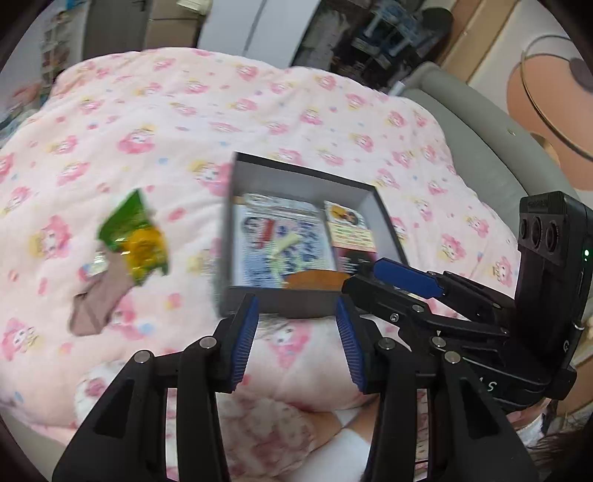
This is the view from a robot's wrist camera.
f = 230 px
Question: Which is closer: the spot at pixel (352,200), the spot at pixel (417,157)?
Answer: spot at pixel (352,200)

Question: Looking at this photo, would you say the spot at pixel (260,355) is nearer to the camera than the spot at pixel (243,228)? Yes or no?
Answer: yes

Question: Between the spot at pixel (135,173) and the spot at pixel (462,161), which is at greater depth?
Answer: spot at pixel (462,161)

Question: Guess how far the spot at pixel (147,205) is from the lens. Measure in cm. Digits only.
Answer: 33.1

